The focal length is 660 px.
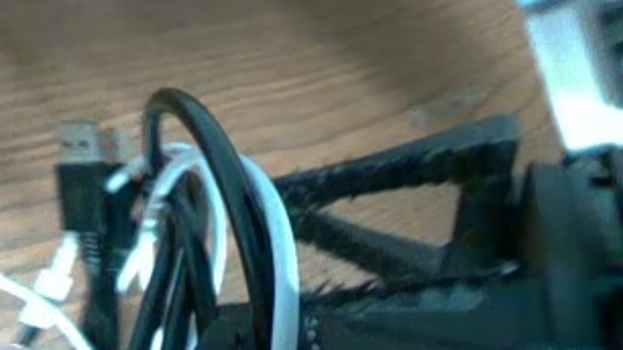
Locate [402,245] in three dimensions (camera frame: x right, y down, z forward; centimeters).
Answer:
(2.8, 2.2, 21.5)

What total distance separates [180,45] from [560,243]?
0.25 meters

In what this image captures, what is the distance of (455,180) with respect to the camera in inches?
7.54

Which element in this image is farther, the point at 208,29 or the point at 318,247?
the point at 208,29

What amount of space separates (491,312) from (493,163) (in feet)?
0.20

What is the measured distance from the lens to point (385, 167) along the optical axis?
0.637 ft

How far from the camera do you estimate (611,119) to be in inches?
4.87

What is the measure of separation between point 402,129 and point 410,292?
298 millimetres

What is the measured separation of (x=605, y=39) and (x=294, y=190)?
0.355 feet

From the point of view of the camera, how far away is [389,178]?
194 mm

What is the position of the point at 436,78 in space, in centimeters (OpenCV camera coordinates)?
(8.7, -6.8, 46.3)

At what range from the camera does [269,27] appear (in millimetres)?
383

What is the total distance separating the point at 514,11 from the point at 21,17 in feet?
1.23

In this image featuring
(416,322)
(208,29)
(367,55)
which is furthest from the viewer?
(367,55)

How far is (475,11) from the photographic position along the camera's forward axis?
19.45 inches

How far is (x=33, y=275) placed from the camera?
0.970ft

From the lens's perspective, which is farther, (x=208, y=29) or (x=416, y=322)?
(x=208, y=29)

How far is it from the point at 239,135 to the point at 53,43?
0.357 feet

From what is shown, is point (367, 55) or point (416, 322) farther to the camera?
point (367, 55)

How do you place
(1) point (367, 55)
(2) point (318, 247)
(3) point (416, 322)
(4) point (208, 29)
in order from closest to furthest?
(3) point (416, 322)
(2) point (318, 247)
(4) point (208, 29)
(1) point (367, 55)

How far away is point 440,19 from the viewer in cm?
47.0

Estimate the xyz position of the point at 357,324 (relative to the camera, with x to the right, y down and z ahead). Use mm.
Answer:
(9, 32, 144)

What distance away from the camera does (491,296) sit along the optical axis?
0.14 m
